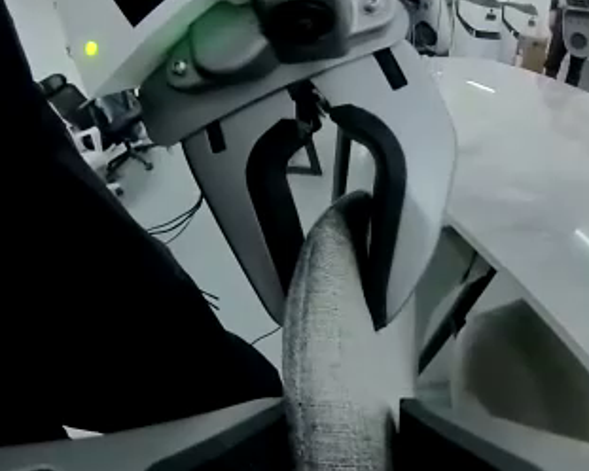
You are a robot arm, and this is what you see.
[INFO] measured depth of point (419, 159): 0.109 m
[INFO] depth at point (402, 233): 0.114 m
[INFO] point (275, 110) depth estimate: 0.119 m
